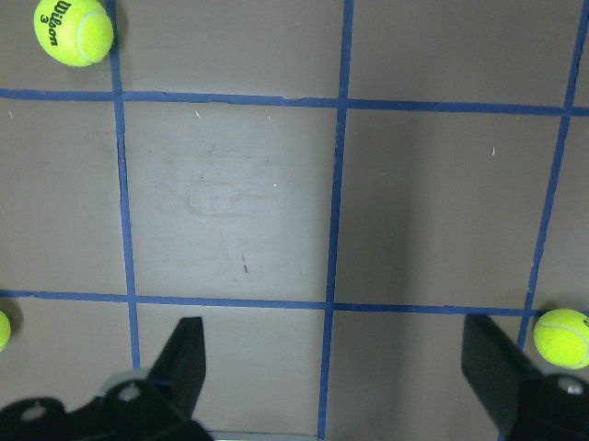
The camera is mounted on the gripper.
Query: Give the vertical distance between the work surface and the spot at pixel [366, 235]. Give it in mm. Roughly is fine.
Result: 0 millimetres
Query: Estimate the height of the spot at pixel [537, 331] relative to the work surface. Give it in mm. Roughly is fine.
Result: 15 millimetres
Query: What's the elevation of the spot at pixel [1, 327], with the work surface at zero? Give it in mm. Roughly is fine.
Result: 28 millimetres
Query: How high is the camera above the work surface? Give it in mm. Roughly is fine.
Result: 472 millimetres
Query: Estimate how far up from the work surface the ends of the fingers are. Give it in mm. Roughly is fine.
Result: 329 millimetres
